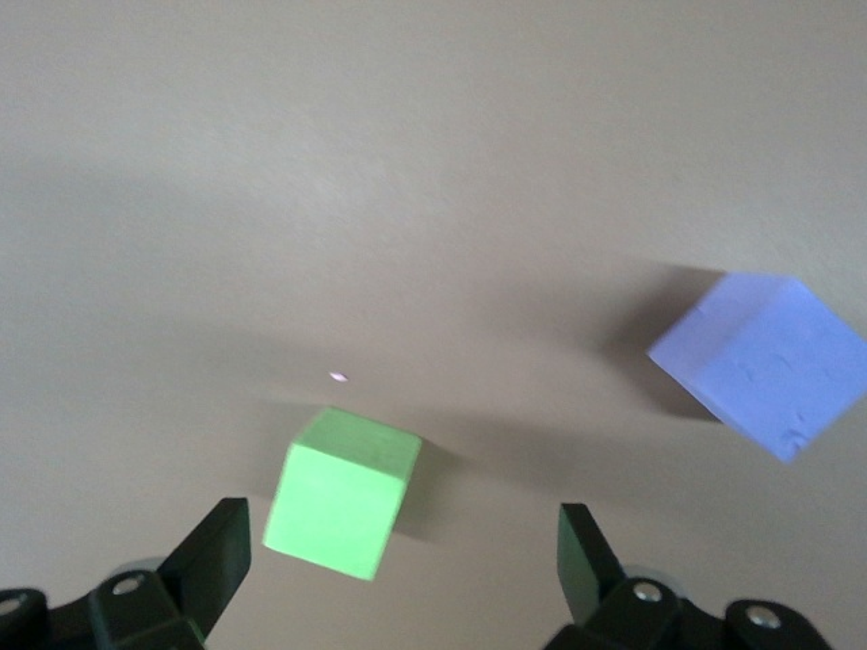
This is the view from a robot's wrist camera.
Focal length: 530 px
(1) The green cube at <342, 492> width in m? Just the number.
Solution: 0.060
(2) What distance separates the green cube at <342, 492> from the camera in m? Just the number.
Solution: 0.255
